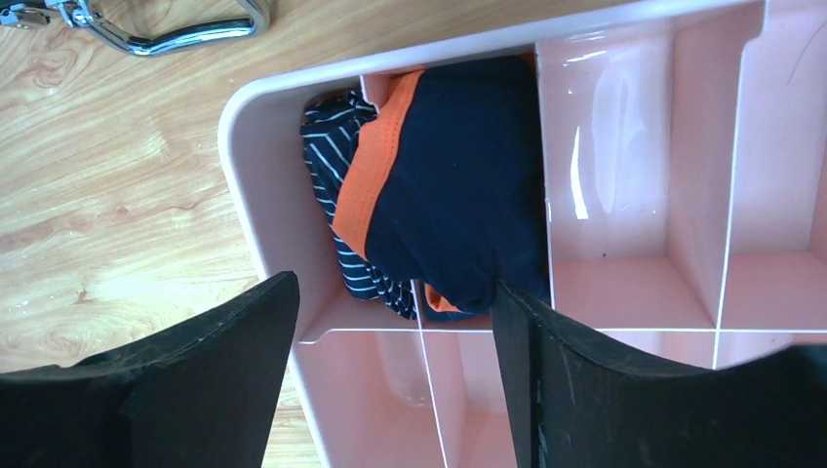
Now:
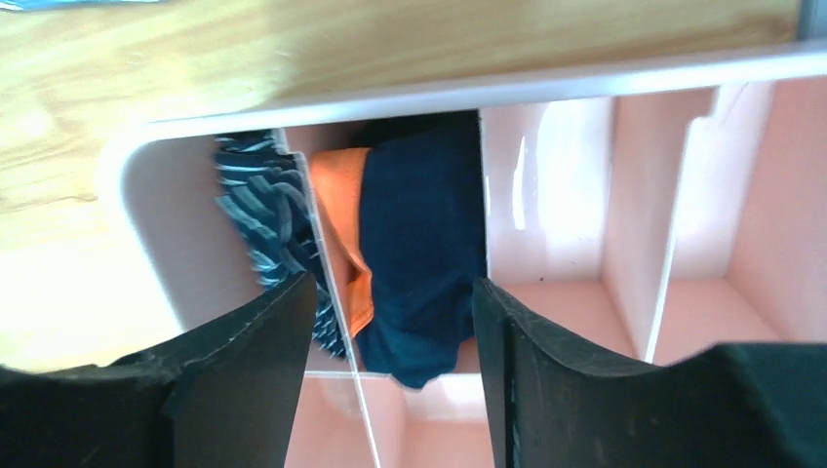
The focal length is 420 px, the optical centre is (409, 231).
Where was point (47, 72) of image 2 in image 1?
[165, 102]
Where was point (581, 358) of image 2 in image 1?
on the gripper
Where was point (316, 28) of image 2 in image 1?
[378, 39]
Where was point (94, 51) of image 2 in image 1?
[201, 80]
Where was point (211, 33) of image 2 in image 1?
[292, 54]
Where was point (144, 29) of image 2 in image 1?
[240, 57]
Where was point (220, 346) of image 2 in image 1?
on the gripper
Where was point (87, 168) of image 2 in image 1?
[190, 180]
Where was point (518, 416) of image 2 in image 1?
on the gripper
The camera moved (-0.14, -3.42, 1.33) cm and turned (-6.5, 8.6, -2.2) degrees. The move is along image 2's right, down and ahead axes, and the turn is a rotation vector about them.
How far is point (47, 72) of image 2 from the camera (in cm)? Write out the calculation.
In image 1: (165, 102)
Lens distortion: small
Corrected for the turn = (165, 102) rotated by (6.5, -8.6, 2.2) degrees = (64, 17)
Parallax in y = 17 - 72 = -55 px
Pixels from centre = 17 - 231 = -214 px
Depth = (focal length · move down - pixels from centre · move ahead) / parallax = (420 · (-3.42) - (-214) · 1.33) / (-55) = (-1436.4 - (-284.62)) / (-55) = -1151.78 / (-55) = 20.9 cm
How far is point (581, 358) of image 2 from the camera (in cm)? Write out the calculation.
In image 1: it moves with the camera, so can't triangulate
Estimated depth ≈ 7.1 cm
